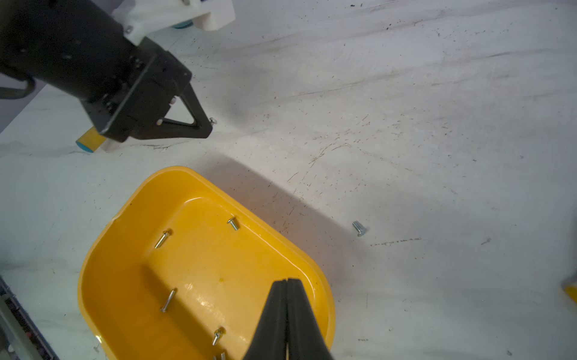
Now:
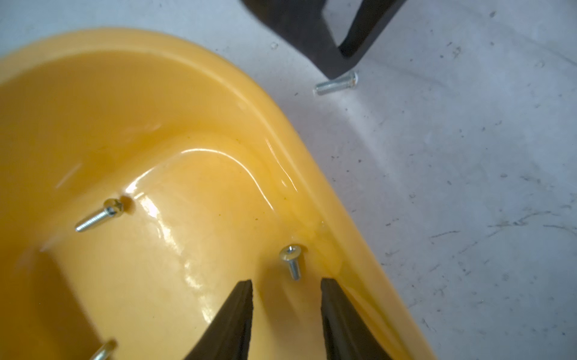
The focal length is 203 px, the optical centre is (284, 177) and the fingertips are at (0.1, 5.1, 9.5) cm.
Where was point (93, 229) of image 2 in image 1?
[161, 245]
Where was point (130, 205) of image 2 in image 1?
[171, 231]
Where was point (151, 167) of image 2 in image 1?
[174, 214]
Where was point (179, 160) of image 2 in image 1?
[184, 206]
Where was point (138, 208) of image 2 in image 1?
[174, 231]
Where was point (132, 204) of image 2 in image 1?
[172, 231]
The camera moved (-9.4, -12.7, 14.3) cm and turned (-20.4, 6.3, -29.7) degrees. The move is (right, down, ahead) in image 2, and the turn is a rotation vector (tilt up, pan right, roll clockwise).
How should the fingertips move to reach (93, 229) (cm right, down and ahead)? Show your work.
In image 1: (161, 245)
Lens distortion: small, but non-square pixels can throw off triangulation
Depth by eye ≈ 10.5 cm
Right of the camera ≈ -9.9 cm
Down from the camera ≈ 2.5 cm
From the fingertips = (right, down, depth) − fingertips = (-9.9, 2.5, 10.5) − (0.1, 5.1, 9.5) = (-10.0, -2.6, 1.0) cm
Is that point where the fingertips would close? no
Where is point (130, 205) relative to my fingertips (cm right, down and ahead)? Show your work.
In image 1: (171, 231)
Lens distortion: small
Without the rotation = (171, 231) rotated by (20.4, -6.3, 29.7) degrees = (143, 87)
Disparity in y = 87 − 205 = -118 px
Pixels from centre = 87 − 177 = -90 px
Depth = (focal length × move down − pixels from centre × move ahead) ÷ disparity = (203 × (-12.7) − (-90) × 14.3) ÷ (-118) = (-2578.1 − (-1287)) ÷ (-118) = -1291.1 ÷ (-118) = 10.9 cm
Right of the camera = (x − centre x) × depth ÷ focal length = (130 − 284) × 10.9 ÷ 203 = -8.3 cm
Down from the camera = (y − centre y) × depth ÷ focal length = (205 − 177) × 10.9 ÷ 203 = 1.5 cm
From the fingertips = (right, down, depth) − fingertips = (-8.3, 1.5, 10.9) − (0.1, 5.1, 9.5) = (-8.4, -3.6, 1.4) cm
Is that point where the fingertips would close? no
